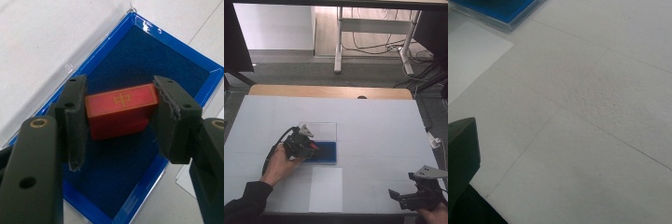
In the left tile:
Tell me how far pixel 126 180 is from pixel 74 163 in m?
0.044

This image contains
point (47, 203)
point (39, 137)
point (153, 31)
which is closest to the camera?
point (47, 203)

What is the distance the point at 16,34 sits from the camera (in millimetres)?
162

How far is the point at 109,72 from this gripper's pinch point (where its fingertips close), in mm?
40

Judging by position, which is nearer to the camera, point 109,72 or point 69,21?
point 109,72

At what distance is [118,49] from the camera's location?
146mm

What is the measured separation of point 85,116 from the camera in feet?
0.315

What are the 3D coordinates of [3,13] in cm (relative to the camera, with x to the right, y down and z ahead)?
(-9.2, -8.3, 16.7)

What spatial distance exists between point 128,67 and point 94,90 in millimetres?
29

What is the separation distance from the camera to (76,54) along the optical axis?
0.159 m

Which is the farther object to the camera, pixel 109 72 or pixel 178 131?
pixel 109 72

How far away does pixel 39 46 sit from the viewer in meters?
0.160

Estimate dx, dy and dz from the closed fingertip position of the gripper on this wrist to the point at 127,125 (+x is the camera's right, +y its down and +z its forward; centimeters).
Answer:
(0.7, 1.2, 0.5)

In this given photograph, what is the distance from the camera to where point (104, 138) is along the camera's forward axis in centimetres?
12.6

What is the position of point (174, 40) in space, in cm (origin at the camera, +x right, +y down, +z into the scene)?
(4.5, -5.2, 15.0)

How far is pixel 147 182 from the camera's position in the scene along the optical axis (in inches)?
4.67

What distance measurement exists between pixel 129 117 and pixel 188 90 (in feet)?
0.191

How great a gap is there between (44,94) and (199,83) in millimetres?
110

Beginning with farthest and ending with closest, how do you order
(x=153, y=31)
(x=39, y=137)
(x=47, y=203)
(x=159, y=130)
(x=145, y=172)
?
1. (x=153, y=31)
2. (x=145, y=172)
3. (x=159, y=130)
4. (x=39, y=137)
5. (x=47, y=203)

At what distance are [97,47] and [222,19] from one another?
0.119 meters

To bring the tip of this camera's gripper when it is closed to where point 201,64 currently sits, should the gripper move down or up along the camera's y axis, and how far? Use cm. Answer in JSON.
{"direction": "up", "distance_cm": 2.9}

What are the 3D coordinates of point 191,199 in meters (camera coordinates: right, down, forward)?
(0.051, 0.056, 0.131)

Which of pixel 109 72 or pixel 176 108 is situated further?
pixel 109 72

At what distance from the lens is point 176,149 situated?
0.088 meters

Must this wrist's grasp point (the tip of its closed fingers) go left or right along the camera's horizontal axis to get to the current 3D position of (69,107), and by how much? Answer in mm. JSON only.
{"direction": "left", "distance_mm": 18}

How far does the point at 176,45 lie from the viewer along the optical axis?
0.490 ft
